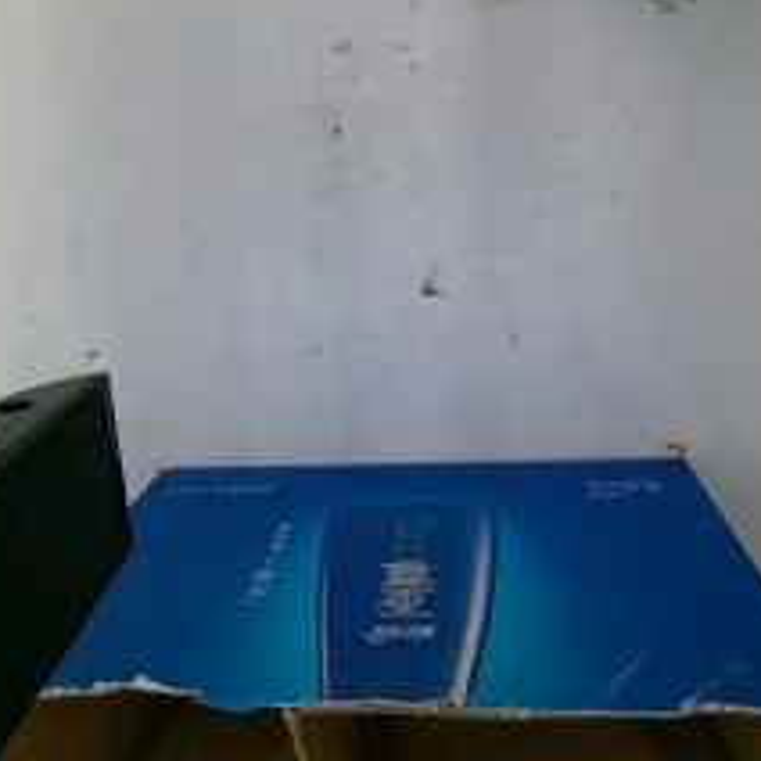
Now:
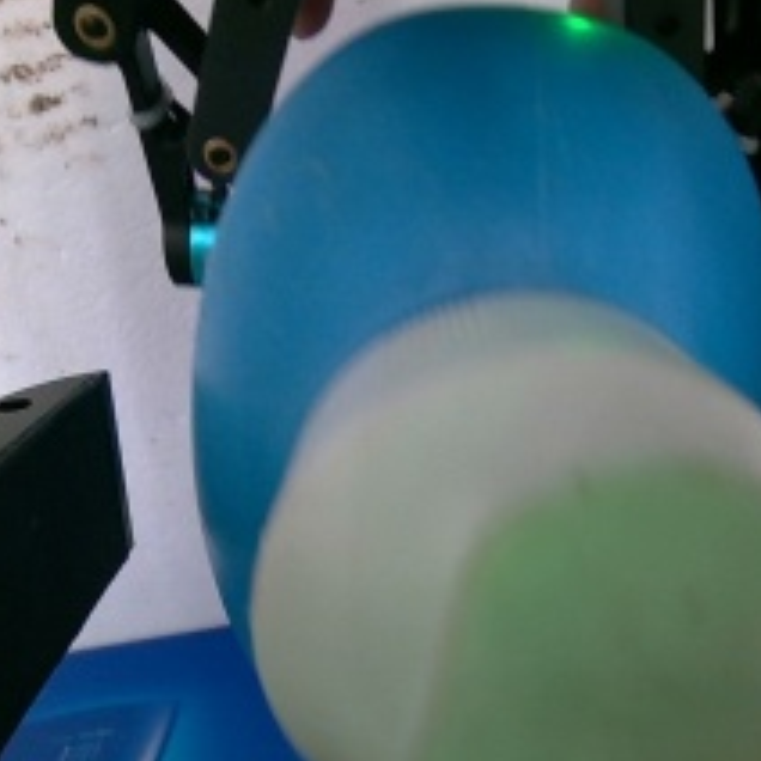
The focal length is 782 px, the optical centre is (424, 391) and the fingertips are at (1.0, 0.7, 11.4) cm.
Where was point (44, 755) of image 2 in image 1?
[384, 529]
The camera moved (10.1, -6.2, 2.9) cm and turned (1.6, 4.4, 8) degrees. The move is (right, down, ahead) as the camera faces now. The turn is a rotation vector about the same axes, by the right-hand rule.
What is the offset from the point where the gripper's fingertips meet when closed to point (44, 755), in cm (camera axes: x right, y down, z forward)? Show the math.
Match in image 1: (384, 529)
Lens distortion: small
Corrected for the turn = (384, 529) rotated by (-1.6, -4.4, -8) degrees = (345, 561)
Shift in x = 345 - 44 = 301 px
Pixels from centre = 345 - 424 = -79 px
Depth = (focal length · move right - pixels from centre · move ahead) / shift = (782 · 10.1 - (-79) · 2.9) / 301 = (7898.2 - (-229.1)) / 301 = 8127.3 / 301 = 27.0 cm
Right of the camera ≈ -13.2 cm
Down from the camera ≈ 12.7 cm
From the fingertips = (right, down, depth) - fingertips = (-13.2, 12.7, 27.0) - (1.0, 0.7, 11.4) = (-14.2, 12.0, 15.6) cm
If I closed now, would that point be between the fingertips? no
